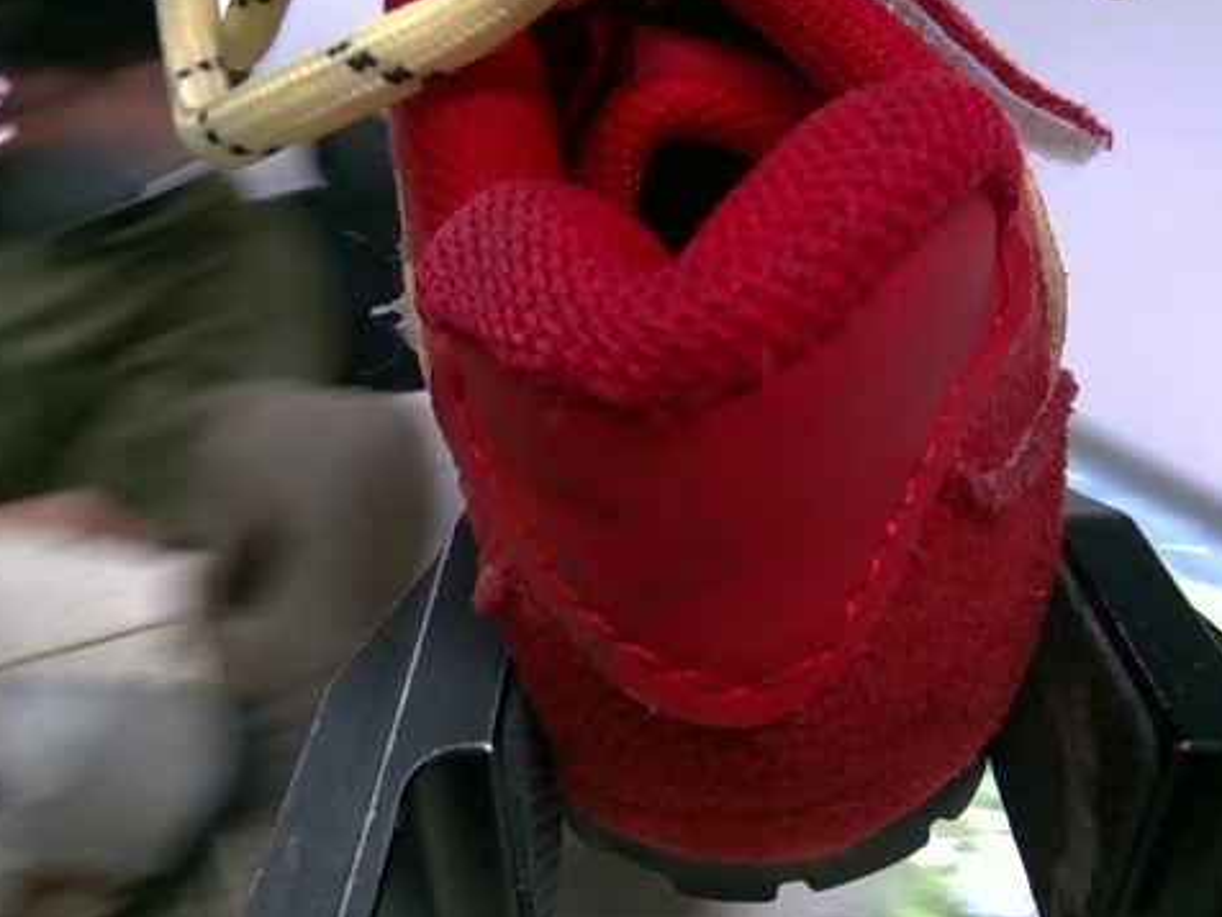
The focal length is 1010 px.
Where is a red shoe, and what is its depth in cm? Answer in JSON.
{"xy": [740, 309], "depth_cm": 5.5}
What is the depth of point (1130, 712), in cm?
6.6
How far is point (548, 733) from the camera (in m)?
0.071
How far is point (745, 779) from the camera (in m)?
0.067
